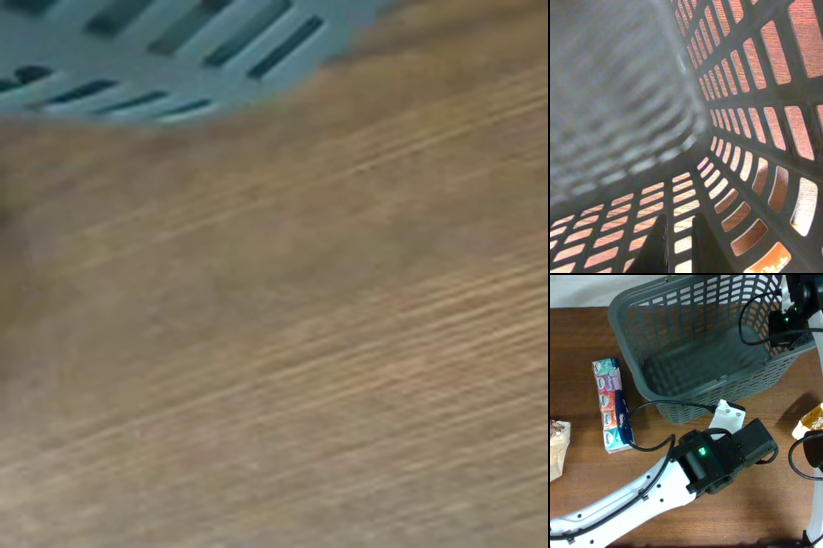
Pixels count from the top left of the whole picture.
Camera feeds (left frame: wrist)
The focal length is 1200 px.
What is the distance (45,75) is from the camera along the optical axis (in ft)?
0.72

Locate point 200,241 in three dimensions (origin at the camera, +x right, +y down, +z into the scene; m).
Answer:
(-0.018, -0.009, 0.340)

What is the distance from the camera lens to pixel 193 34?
0.777ft

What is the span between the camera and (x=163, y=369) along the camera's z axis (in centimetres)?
34.2

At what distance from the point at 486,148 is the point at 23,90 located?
12.9 centimetres

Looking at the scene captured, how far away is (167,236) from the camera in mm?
344

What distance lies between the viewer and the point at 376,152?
322mm

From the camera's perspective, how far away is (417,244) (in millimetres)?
317

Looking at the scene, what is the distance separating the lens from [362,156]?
324 millimetres

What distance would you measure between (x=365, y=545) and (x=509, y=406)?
0.05 m

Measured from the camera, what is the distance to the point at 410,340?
316 millimetres

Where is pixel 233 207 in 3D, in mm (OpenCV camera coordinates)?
(-9, -18, 337)

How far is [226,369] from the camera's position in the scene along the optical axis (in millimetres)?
335

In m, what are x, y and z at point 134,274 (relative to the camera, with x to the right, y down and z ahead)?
(-0.035, 0.000, 0.347)

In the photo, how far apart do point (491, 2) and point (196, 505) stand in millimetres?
155

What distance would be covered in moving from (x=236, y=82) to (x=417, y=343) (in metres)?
0.09
